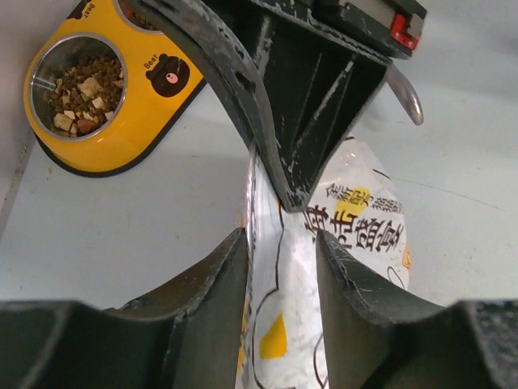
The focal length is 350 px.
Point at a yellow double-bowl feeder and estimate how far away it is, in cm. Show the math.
Pixel: (161, 83)
Edge pixels: (44, 45), (160, 140)
Size in the image = sqrt((160 - 44)^2 + (140 - 45)^2) = 150 px
Actual size: about 18.9 cm
Distance from the camera = focal length * actual size / size in the image = 350 * 18.9 / 150 = 44.1 cm
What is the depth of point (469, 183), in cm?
39.5
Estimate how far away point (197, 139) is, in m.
0.45
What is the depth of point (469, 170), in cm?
39.7
